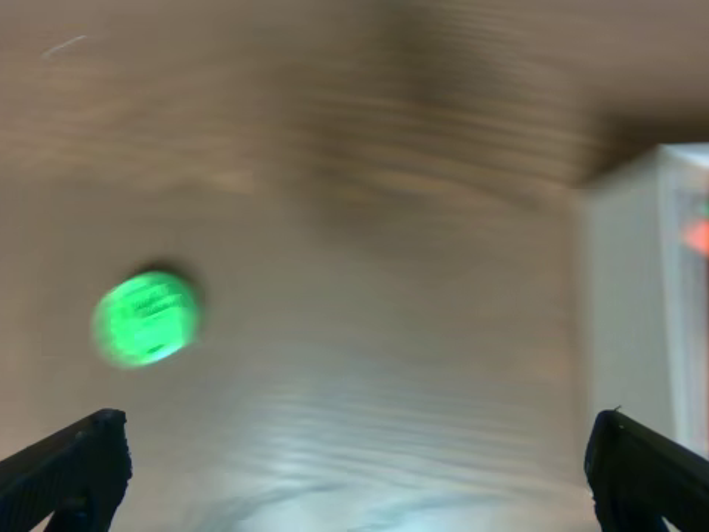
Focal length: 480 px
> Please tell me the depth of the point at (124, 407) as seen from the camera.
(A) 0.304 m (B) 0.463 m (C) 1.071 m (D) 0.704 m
(A) 0.304 m
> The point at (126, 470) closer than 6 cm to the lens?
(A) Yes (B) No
(B) No
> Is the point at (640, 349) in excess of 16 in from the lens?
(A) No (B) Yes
(A) No
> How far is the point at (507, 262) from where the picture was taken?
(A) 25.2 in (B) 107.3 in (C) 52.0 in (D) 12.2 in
(D) 12.2 in
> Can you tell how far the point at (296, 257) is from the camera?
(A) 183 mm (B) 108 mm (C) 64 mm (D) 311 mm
(D) 311 mm
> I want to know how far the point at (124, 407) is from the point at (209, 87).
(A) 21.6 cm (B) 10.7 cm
(A) 21.6 cm
